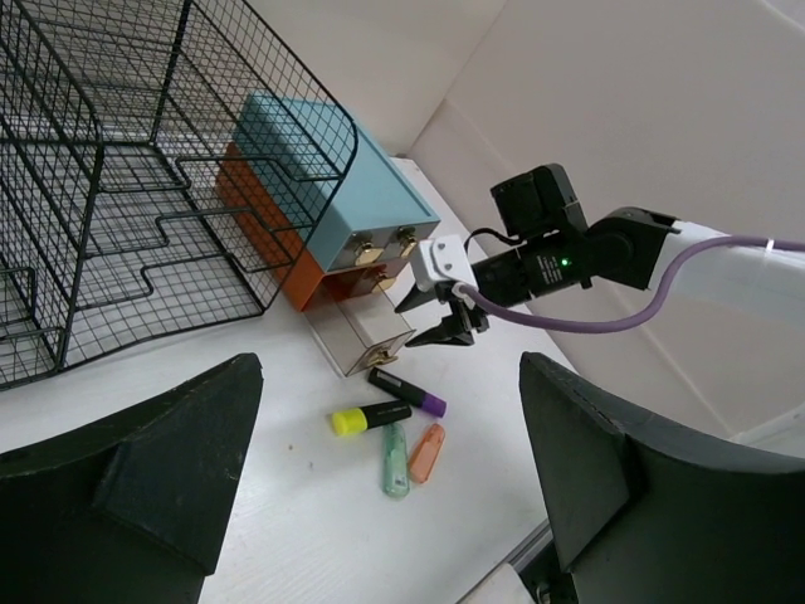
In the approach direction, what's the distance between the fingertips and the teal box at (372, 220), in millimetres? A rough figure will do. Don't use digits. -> Three hundred forty-three millimetres.
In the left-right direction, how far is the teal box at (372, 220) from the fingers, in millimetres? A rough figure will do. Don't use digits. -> Left by thirty millimetres.
